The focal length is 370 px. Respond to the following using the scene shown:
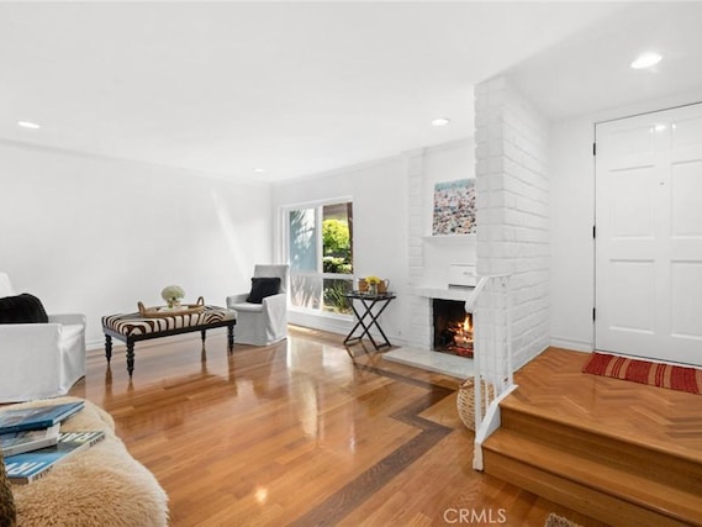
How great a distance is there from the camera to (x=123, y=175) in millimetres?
4664

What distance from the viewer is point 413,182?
437cm

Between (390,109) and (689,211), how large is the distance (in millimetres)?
2400

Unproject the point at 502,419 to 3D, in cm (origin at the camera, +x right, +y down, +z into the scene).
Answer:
(90, 92, 220)

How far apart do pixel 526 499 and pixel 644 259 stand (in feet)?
7.30

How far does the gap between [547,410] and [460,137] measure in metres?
2.84

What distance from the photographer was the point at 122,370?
3.73m

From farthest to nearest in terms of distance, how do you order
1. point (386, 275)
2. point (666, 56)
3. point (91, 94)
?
point (386, 275)
point (91, 94)
point (666, 56)

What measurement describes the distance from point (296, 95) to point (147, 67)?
1004mm

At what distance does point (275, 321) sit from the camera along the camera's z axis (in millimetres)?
4826

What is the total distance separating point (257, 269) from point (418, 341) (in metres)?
2.60

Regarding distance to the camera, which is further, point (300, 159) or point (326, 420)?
point (300, 159)

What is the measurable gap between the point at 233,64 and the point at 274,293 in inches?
124

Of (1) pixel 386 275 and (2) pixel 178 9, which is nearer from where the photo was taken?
(2) pixel 178 9

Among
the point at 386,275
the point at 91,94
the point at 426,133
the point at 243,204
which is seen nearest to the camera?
the point at 91,94

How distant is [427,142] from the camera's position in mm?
4085

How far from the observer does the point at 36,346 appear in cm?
302

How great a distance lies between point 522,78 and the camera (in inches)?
102

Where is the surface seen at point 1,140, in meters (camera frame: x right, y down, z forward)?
(-3.59, -1.27, 3.82)

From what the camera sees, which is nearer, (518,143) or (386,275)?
(518,143)

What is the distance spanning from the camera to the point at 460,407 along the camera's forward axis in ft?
8.03

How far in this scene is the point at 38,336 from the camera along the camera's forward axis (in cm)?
303

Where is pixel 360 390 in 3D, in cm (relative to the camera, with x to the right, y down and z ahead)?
(8, 108, 315)
